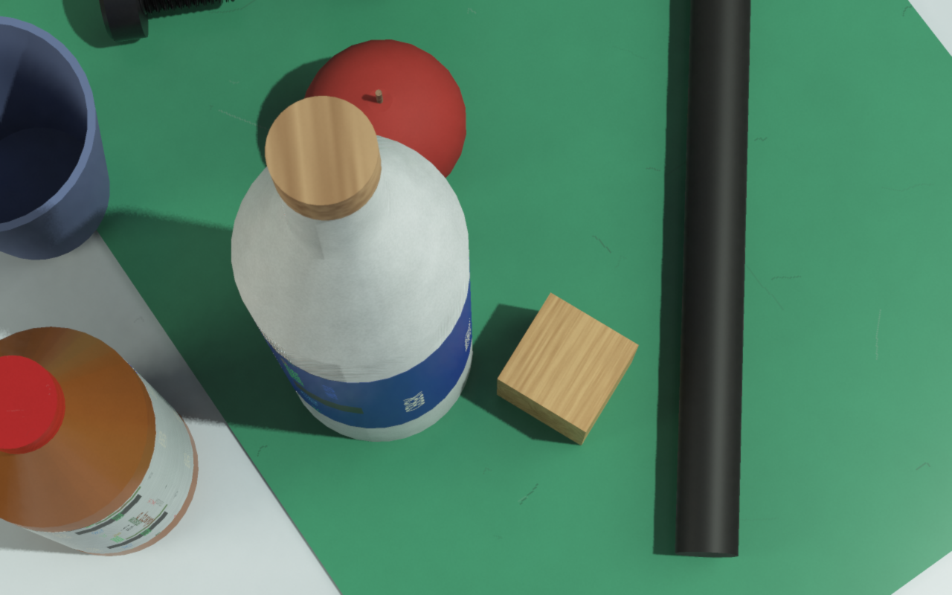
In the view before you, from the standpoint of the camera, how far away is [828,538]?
82.5 cm

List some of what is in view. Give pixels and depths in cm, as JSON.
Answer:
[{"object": "bottle", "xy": [356, 272], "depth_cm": 61.1}]

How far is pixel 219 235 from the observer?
0.851m

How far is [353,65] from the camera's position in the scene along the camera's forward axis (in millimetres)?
806

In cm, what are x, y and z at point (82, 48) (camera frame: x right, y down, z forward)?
(-16.5, -10.5, 86.7)

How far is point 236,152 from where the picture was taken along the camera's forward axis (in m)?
0.858

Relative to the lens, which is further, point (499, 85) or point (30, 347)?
point (499, 85)

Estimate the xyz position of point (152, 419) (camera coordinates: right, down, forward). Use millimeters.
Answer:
(-113, 43, 721)

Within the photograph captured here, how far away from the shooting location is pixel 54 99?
82.3cm

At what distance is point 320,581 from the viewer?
82.4 cm

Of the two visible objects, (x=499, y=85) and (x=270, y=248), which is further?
(x=499, y=85)

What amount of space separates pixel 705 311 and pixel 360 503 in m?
0.158

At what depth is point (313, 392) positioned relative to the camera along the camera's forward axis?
2.415 ft

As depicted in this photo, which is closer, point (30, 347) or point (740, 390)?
point (30, 347)

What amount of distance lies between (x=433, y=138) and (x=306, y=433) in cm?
13.2

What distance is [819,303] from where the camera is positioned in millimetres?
844

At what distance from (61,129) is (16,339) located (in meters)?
0.169

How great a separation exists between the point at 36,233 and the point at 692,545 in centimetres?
27.8
